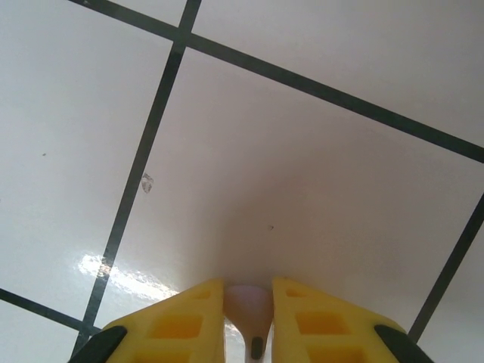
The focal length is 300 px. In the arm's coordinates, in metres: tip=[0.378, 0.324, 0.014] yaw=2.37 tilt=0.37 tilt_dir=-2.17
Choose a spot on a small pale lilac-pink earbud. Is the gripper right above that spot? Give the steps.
Small pale lilac-pink earbud: pixel (249, 302)
Going straight down, the gripper lands at: (248, 294)
Gap right in the picture: about 0.001 m
Gap up in the picture: about -0.001 m
Picture right, in the arm's axes = (cos(yaw), sin(yaw)) = (cos(2.37), sin(2.37)) = (-0.717, 0.697)
Picture up, in the arm's axes = (-sin(yaw), cos(yaw)) = (-0.697, -0.717)
Move = gap right * picture right + gap up * picture up = 0.001 * (-0.717, 0.697) + (-0.001) * (-0.697, -0.717) = (0.000, 0.001) m
Target = tip + move = (0.378, 0.324) + (0.000, 0.001) = (0.378, 0.325) m
Length of the move = sqrt(0.000^2 + 0.001^2) = 0.001 m
Lined up (within 0.02 m)? 0.001 < 0.02, so yes
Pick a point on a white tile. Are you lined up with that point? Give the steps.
White tile: pixel (302, 174)
Going straight down, the gripper lands at: (248, 294)
Gap right in the picture: about 0.017 m
Gap up in the picture: about 0.037 m
Picture right, in the arm's axes = (cos(yaw), sin(yaw)) = (cos(2.37), sin(2.37)) = (-0.717, 0.697)
Picture up, in the arm's axes = (-sin(yaw), cos(yaw)) = (-0.697, -0.717)
Move = gap right * picture right + gap up * picture up = 0.017 * (-0.717, 0.697) + 0.037 * (-0.697, -0.717) = (-0.038, -0.015) m
Target = tip + move = (0.378, 0.324) + (-0.038, -0.015) = (0.340, 0.309) m
Length of the move = sqrt((-0.038)^2 + (-0.015)^2) = 0.041 m
Lined up (within 0.02 m)? 0.041 >= 0.02, so no
